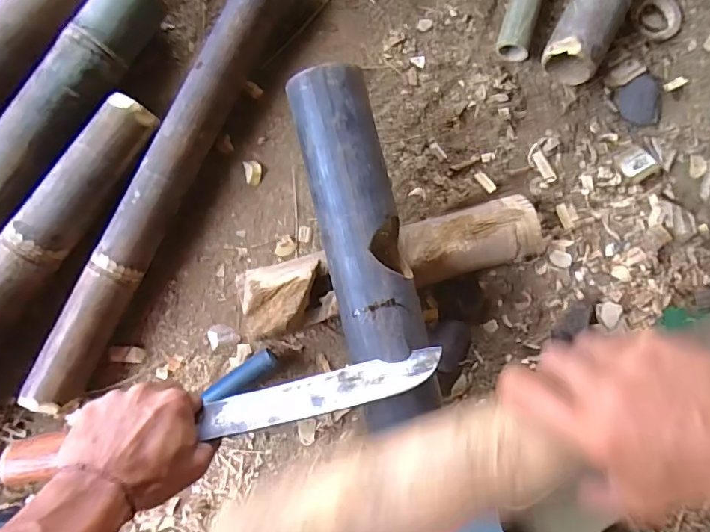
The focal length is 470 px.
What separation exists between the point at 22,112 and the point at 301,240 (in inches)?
11.24

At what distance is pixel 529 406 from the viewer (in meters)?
0.267

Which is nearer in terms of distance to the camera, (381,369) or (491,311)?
(381,369)

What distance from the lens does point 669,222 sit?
1.681ft

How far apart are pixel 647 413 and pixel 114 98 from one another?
1.682 ft

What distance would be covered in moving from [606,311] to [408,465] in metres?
0.346

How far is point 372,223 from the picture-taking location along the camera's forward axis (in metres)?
0.417

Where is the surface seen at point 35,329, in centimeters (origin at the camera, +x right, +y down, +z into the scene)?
(-32.2, 6.5, 50.1)

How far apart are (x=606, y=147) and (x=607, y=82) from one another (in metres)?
0.080

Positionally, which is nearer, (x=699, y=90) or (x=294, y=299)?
(x=294, y=299)

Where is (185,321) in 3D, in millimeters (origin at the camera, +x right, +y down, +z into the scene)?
(-177, 59, 511)

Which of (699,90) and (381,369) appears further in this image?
(699,90)

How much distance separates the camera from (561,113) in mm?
545

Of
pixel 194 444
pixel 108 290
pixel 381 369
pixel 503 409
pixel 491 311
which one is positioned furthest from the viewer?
pixel 491 311

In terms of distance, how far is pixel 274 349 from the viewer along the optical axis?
50.6cm

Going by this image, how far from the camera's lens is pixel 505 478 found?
0.841 feet

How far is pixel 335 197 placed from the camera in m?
0.425

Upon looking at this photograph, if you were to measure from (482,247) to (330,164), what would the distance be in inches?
7.16

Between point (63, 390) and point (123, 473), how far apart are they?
181mm

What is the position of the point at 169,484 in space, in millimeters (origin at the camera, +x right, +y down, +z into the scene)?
(-132, 157, 349)

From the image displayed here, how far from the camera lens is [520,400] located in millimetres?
272

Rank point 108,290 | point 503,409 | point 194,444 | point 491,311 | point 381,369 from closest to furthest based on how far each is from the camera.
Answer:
point 503,409, point 194,444, point 381,369, point 108,290, point 491,311

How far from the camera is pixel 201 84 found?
0.482m
